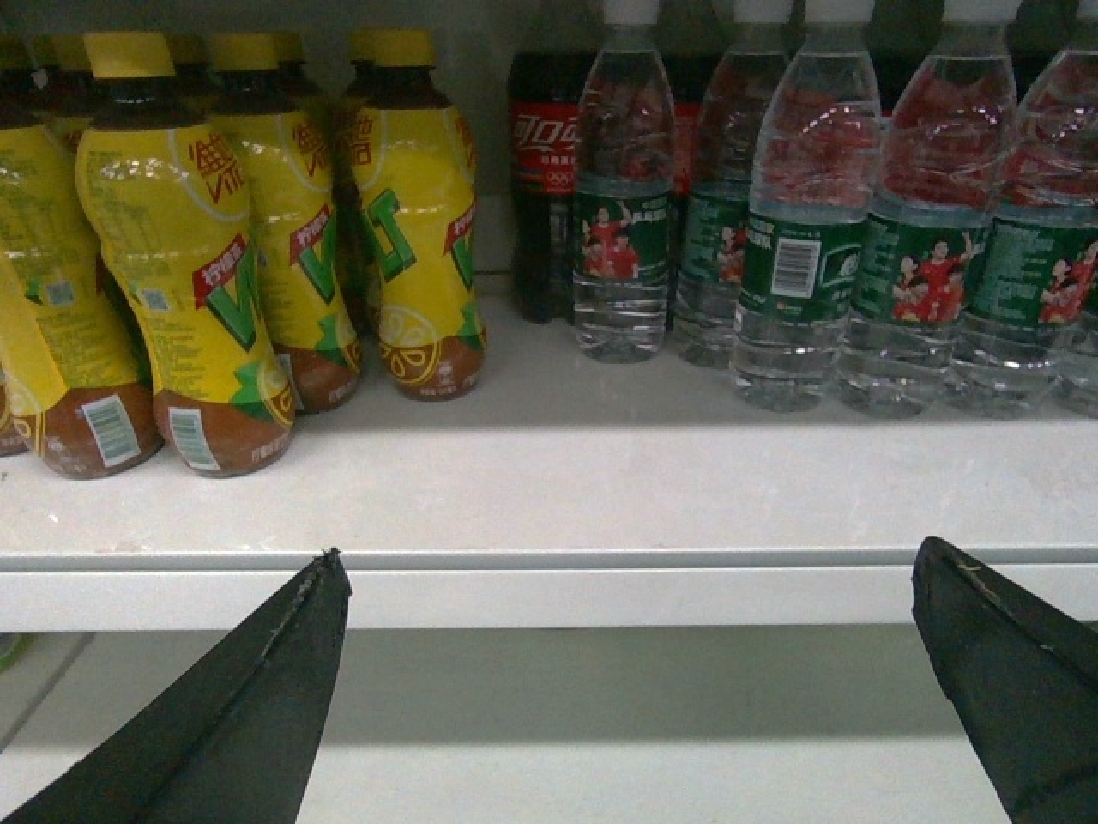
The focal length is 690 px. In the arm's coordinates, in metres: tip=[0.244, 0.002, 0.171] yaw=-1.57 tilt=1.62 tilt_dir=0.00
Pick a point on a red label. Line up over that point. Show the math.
Red label: pixel (542, 127)
Spot straight below the gripper: below the picture
Offset right in the picture ≈ -0.020 m
Offset up in the picture ≈ 0.420 m
Picture right, in the arm's axes = (cos(yaw), sin(yaw)) = (cos(-1.57), sin(-1.57)) = (0.001, -1.000)
Picture up, in the arm's axes = (-sin(yaw), cos(yaw)) = (1.000, 0.001)
Move = offset right * picture right + offset up * picture up = -0.020 * (0.001, -1.000) + 0.420 * (1.000, 0.001) = (0.420, 0.020) m
Goal = tip + move = (0.244, 0.002) + (0.420, 0.020) = (0.664, 0.022) m
Length of the move = sqrt(0.420^2 + 0.020^2) = 0.420 m
Lined up already (within 0.02 m)? 0.420 >= 0.02, so no
